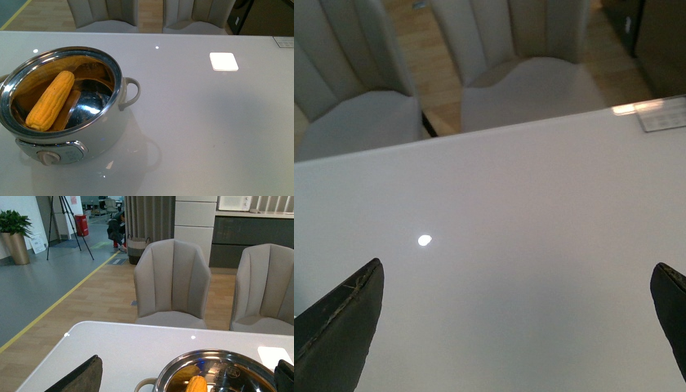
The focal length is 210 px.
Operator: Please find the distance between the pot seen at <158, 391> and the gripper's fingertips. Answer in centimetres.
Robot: 28.7 centimeters
